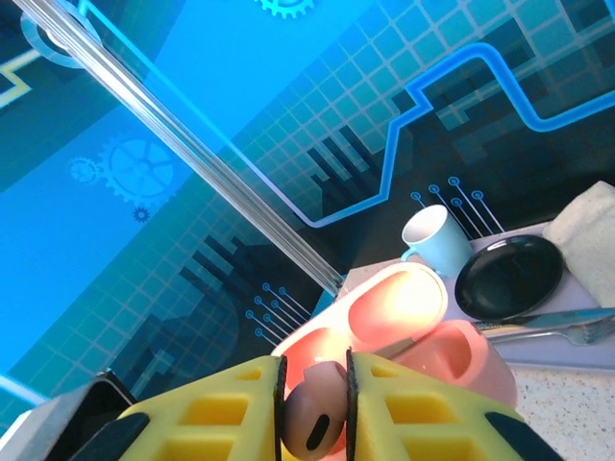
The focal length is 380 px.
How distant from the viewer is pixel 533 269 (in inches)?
19.95

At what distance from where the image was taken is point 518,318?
47.6 cm

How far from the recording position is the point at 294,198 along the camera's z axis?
31.54 inches

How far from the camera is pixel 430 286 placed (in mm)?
104

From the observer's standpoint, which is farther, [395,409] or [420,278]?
[420,278]

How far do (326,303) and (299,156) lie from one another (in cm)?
38.6

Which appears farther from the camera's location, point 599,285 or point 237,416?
point 599,285

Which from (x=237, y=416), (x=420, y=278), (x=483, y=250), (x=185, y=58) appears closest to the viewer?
(x=237, y=416)

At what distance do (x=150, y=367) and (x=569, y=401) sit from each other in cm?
61.5

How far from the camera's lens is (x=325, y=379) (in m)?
0.09

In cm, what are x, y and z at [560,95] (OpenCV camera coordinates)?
(30.1, -16.6, 44.5)

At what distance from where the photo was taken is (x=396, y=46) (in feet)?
1.60

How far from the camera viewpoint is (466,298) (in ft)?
1.80

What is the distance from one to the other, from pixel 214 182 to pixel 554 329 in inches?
25.96

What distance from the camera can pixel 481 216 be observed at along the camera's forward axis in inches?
24.37

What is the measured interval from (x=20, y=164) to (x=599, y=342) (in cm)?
85.0

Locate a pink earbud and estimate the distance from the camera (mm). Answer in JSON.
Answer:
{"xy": [314, 423], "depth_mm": 80}

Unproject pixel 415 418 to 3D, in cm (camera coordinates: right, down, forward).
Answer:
(2.0, 3.5, 7.1)
